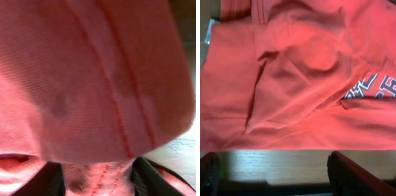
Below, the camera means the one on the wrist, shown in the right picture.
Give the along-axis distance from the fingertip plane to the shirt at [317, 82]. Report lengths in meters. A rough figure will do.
0.19
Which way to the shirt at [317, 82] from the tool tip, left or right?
right
